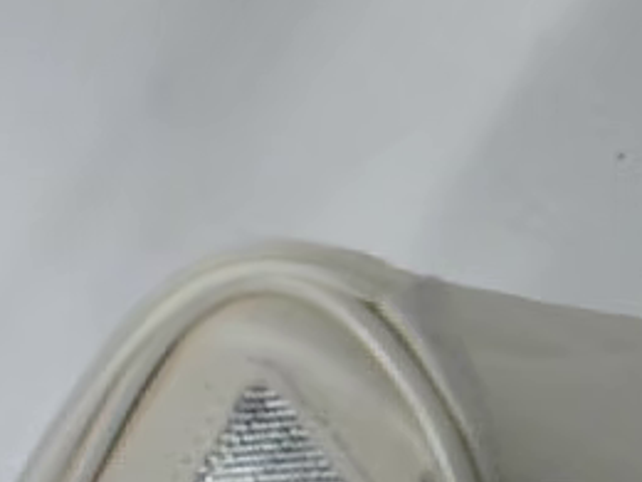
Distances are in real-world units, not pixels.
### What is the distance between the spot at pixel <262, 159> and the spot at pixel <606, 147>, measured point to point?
About 0.124 m.

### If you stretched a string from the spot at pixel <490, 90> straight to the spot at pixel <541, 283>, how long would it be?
About 0.050 m.

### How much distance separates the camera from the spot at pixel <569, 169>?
About 0.277 m.

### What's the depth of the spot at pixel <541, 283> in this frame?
About 0.281 m.

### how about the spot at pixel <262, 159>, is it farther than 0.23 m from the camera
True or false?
True.

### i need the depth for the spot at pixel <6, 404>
About 0.473 m.

